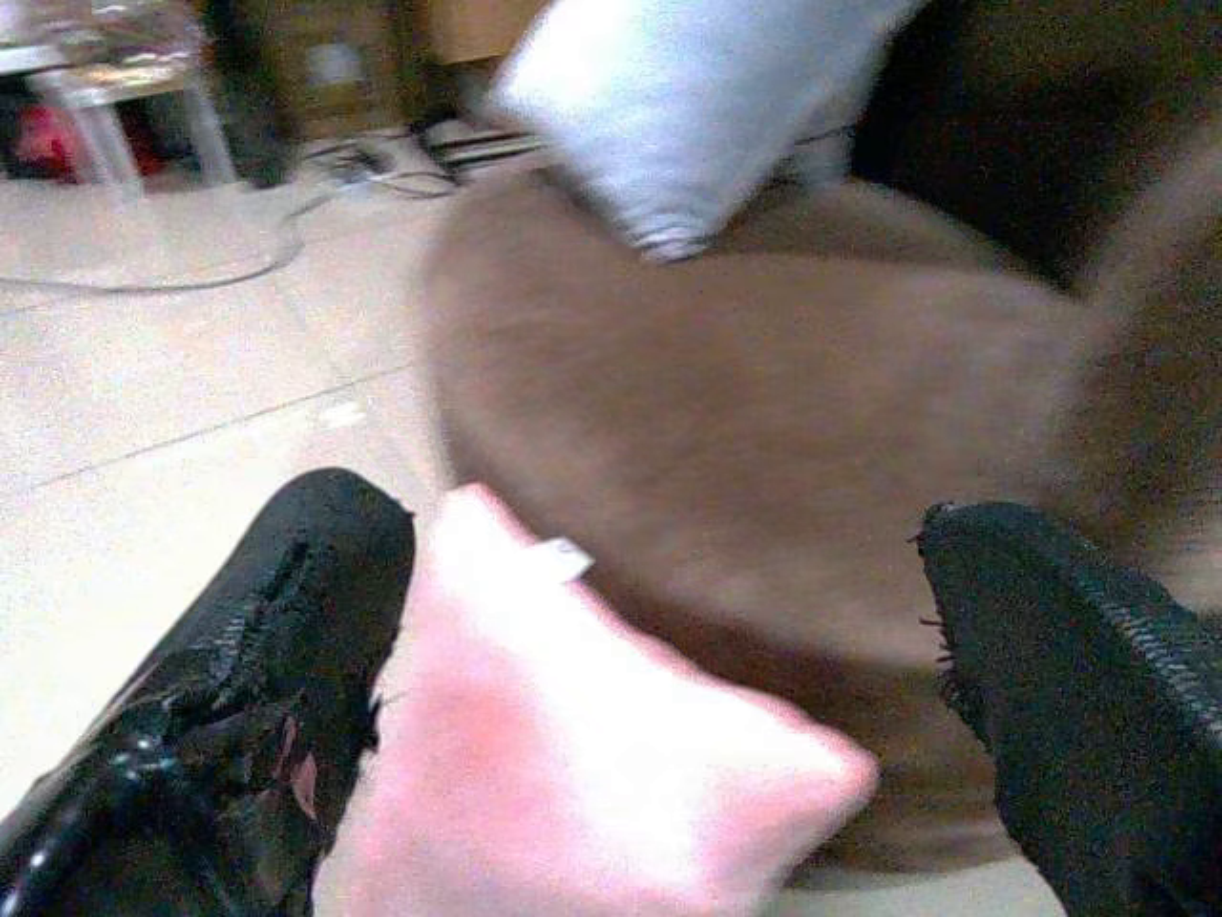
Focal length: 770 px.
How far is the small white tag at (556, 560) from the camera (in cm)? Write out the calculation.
Physical size: about 3.8 cm
Opposite edges: (526, 560), (592, 560)
Size in pixels = 592 - 526 = 66 px
Depth = focal length * physical size / size in pixels = 770 * 3.8 / 66 = 44.3 cm
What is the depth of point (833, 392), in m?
0.49
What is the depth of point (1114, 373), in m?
0.36
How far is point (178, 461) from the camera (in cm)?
107.3
